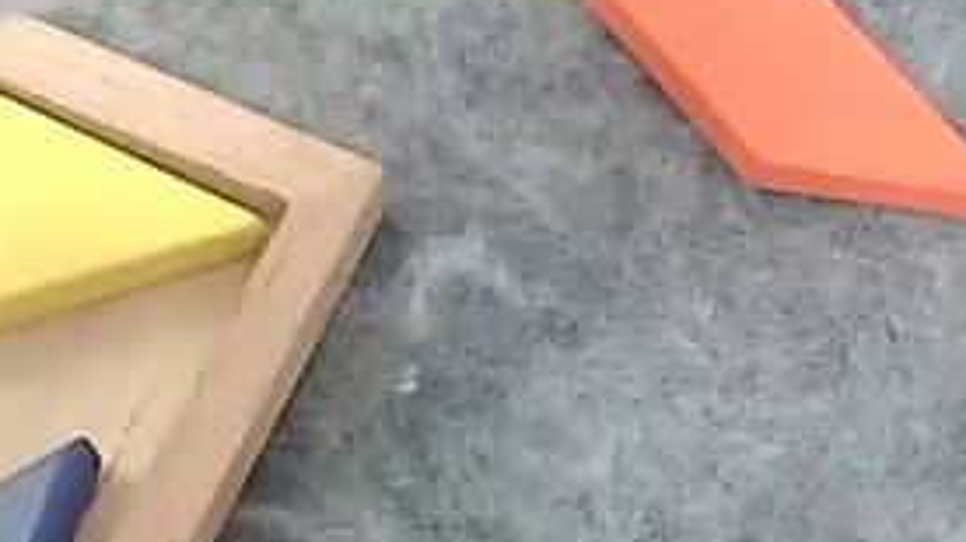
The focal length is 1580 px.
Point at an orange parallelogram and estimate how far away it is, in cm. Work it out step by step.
Location: (775, 61)
Edges: (705, 136), (844, 7)
Size in the image = √((844 − 705)² + (136 − 7)²) = 190 px
True size ≈ 2.8 cm
Depth = focal length × true size / size in the image = 1580 × 2.8 / 190 = 23.3 cm
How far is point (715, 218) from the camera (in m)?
0.223
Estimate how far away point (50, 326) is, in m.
0.214
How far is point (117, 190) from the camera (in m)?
0.212
